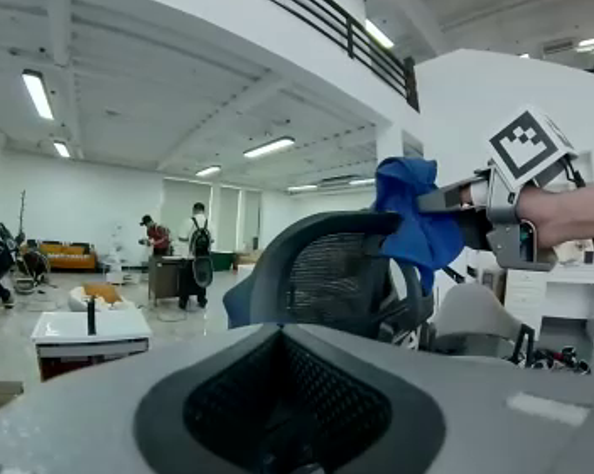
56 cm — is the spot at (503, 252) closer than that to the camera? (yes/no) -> Yes.
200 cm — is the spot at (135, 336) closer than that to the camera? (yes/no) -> Yes.
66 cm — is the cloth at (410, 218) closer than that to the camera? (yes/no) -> Yes.
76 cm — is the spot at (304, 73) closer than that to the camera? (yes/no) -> No.
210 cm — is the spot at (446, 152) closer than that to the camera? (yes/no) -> No.
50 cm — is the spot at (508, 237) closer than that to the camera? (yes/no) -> Yes.
